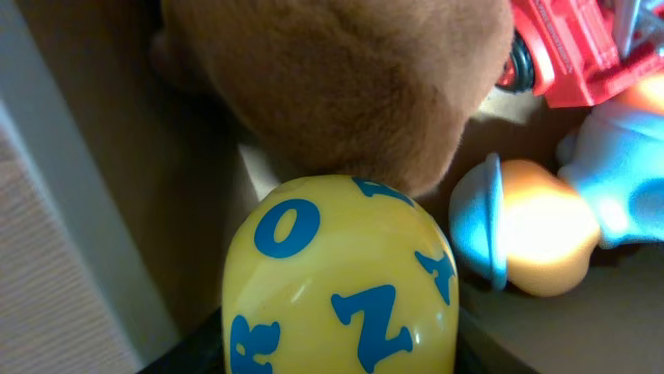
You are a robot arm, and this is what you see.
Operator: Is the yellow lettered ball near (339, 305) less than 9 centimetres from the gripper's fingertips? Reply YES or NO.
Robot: YES
